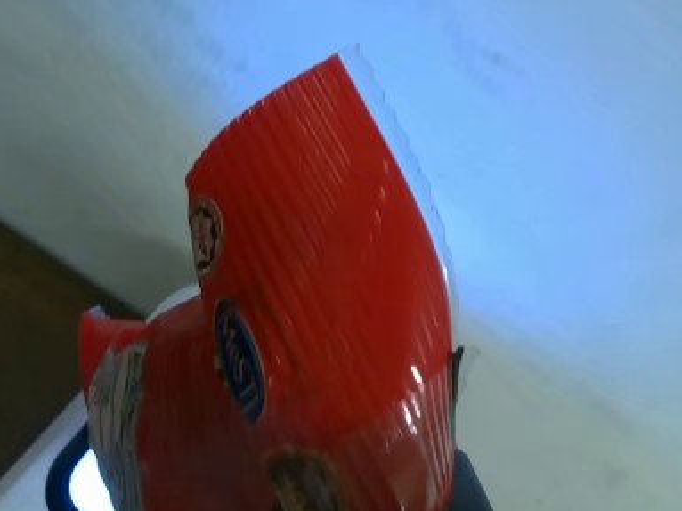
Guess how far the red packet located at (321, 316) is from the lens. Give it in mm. 67 mm.
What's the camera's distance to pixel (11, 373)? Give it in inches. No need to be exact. 10 in.
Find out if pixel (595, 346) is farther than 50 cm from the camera No.
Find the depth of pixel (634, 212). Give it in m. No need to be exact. 0.18 m.
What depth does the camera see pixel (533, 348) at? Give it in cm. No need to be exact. 23 cm.
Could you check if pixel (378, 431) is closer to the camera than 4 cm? No.
